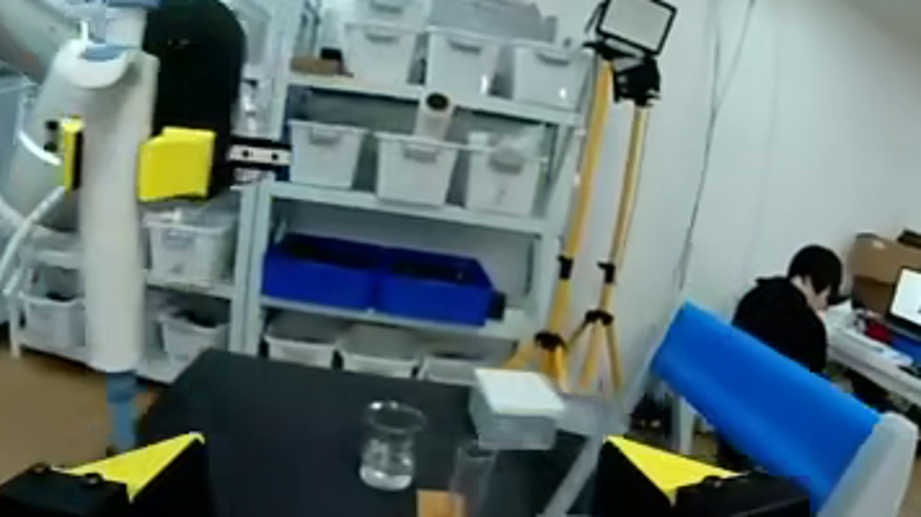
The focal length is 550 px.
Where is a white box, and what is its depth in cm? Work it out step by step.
Location: (415, 166)
Opposite edges: (378, 164), (450, 176)
Size in the image = √((450 − 378)² + (176 − 164)²) = 73 px
Physical size ≈ 25.2 cm
Depth = focal length × physical size / size in the image = 550 × 25.2 / 73 = 189.9 cm
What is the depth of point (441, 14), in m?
2.336
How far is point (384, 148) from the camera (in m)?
1.866
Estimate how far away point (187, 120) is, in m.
0.270
